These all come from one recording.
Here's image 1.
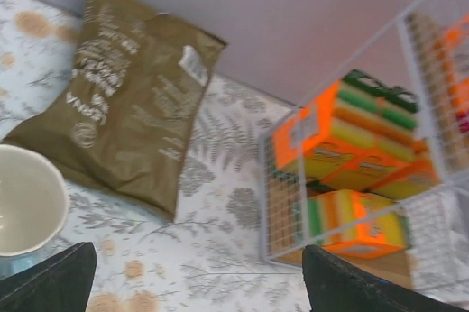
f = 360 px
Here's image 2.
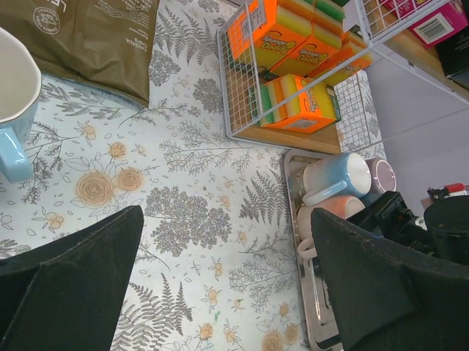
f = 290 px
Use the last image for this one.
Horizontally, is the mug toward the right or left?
left
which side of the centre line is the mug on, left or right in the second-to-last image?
left
